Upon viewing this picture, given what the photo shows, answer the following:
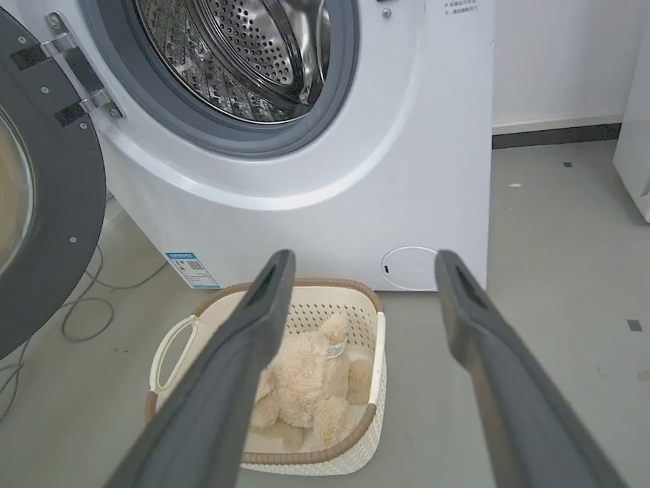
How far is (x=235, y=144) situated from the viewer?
514 mm

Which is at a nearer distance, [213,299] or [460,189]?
[460,189]

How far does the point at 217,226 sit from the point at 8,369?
2.157ft

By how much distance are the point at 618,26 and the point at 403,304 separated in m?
0.72

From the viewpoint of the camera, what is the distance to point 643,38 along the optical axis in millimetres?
533

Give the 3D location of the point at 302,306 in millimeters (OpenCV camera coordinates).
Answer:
(-36, 98, 564)

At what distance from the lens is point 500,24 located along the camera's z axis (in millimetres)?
706

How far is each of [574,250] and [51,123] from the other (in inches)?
32.98

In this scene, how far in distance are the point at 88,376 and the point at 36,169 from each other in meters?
0.49

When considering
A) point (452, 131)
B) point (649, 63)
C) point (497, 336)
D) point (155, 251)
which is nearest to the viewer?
point (497, 336)

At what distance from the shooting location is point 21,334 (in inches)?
18.54

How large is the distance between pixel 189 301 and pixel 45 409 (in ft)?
1.07

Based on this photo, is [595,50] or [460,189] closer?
[460,189]

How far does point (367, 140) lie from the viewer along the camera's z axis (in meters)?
0.45

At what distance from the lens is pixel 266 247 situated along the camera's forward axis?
0.62 metres

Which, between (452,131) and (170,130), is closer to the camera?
(452,131)

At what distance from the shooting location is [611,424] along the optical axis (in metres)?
0.41

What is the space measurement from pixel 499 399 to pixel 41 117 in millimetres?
565

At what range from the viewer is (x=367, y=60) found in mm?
382

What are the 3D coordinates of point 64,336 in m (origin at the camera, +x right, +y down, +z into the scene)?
(-0.610, 0.217, 0.866)

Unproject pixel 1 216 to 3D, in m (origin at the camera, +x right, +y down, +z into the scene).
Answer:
(-0.375, -0.032, 0.428)

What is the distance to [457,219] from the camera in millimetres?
480

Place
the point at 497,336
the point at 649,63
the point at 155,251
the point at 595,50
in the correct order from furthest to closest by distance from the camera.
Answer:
the point at 155,251 > the point at 595,50 > the point at 649,63 > the point at 497,336
